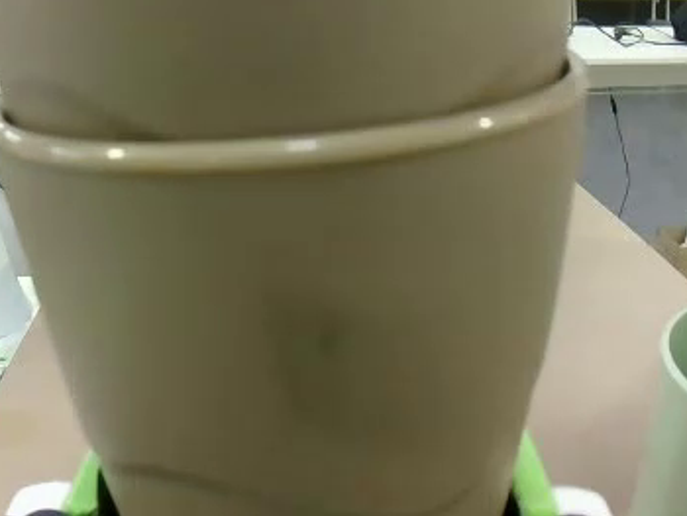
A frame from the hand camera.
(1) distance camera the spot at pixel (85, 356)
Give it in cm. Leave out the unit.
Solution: 7.6
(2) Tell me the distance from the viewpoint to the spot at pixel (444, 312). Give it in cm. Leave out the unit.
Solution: 7.1
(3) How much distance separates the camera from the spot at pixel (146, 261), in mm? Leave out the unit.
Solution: 65
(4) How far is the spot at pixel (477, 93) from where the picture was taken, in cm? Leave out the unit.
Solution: 6.3
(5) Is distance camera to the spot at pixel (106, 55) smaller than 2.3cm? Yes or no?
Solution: no
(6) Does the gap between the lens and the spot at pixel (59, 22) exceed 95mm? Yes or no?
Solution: no
